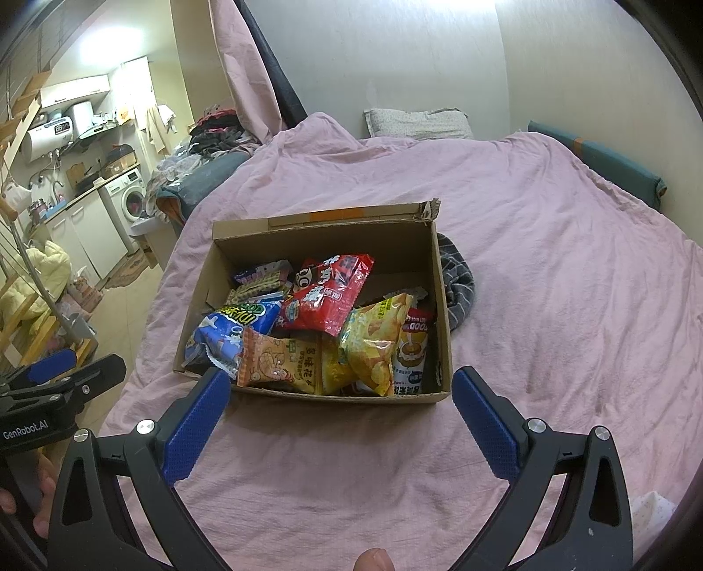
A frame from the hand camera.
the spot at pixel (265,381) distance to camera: 23.6 cm
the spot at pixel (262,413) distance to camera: 28.3 cm
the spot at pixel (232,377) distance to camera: 22.9 cm
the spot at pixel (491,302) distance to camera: 35.0 cm
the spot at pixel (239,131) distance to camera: 89.0 cm
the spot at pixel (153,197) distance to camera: 76.9 cm
